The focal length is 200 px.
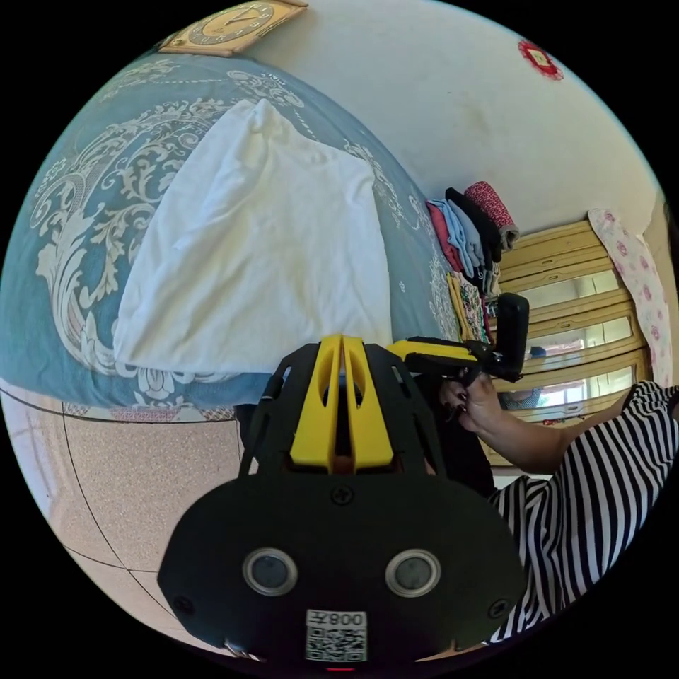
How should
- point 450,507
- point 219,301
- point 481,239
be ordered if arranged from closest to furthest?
point 450,507 < point 219,301 < point 481,239

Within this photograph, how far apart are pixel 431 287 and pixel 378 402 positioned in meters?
0.609

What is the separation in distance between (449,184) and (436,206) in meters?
0.232

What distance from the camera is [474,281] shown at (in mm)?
1064

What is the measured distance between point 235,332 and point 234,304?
2.0 centimetres

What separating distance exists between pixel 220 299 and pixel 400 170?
1094 millimetres

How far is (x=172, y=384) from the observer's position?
0.388ft

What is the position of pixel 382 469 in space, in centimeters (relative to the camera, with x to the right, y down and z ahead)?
(1.4, 4.4, 6.1)

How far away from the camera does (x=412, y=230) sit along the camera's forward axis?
0.584 metres

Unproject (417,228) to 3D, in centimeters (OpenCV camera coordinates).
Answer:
(28.5, -44.3, 64.1)

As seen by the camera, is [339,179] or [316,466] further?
[339,179]

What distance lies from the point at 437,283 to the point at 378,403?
69.7cm

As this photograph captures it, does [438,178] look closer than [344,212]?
No

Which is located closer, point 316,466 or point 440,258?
point 316,466

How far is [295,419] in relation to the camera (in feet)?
0.240

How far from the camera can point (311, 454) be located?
6.2cm

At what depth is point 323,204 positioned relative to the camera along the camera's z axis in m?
0.240

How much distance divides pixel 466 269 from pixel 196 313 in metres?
1.243

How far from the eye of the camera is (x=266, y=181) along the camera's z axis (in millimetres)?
161

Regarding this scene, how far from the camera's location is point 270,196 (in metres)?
0.164

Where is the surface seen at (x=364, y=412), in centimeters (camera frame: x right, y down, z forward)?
(0.9, 2.7, 7.6)

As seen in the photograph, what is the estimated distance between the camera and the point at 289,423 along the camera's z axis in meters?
0.072

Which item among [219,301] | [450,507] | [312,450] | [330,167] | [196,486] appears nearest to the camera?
[450,507]
